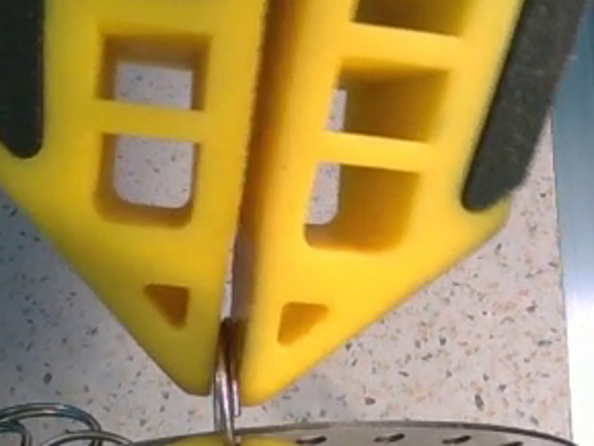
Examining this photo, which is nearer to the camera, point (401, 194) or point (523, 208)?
point (401, 194)

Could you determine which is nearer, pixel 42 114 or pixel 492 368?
pixel 42 114

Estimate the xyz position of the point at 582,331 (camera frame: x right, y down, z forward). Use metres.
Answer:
(0.103, 0.039, 0.303)

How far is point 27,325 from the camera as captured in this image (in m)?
0.31

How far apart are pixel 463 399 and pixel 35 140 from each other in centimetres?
24.0

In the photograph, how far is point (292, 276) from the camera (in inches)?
3.32

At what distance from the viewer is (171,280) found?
0.274 feet

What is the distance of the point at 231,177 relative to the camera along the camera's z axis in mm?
79

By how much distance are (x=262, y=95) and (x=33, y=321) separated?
0.25 meters

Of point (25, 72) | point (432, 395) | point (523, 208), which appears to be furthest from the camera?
point (523, 208)

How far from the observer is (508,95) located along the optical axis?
78mm

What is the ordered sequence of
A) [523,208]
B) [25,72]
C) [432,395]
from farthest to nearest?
[523,208], [432,395], [25,72]

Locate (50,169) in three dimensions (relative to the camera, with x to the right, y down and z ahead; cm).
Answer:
(-2.4, -0.5, 7.6)

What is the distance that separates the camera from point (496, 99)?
0.259 ft

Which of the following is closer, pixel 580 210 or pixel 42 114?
pixel 42 114

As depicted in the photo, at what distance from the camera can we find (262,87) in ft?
0.27

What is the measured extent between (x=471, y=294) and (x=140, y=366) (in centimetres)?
12.7

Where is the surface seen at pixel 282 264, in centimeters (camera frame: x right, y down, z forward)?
(-0.2, 0.4, 8.3)

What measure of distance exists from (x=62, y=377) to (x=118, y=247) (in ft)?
0.77

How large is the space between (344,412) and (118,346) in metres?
0.09

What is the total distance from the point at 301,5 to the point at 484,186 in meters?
0.03

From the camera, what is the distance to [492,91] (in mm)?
79

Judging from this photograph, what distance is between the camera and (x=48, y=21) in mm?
70
